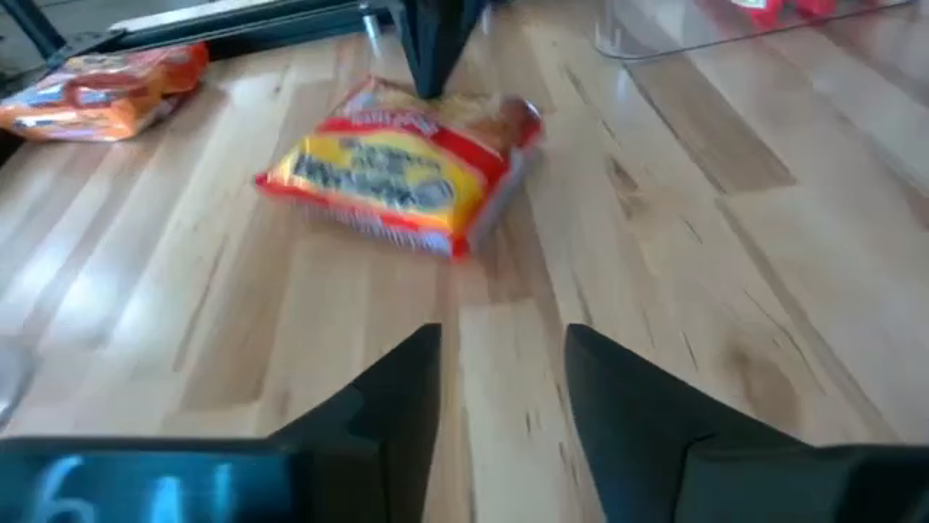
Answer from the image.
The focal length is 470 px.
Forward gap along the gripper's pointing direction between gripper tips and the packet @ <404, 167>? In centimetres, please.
I'd say 14 centimetres.
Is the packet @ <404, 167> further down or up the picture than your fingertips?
The packet @ <404, 167> is further up in the picture.
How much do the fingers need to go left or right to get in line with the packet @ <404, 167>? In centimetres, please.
It comes to 4 centimetres left.
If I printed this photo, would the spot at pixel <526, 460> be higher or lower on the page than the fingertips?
In the photo, the spot at pixel <526, 460> appears lower than the fingertips.
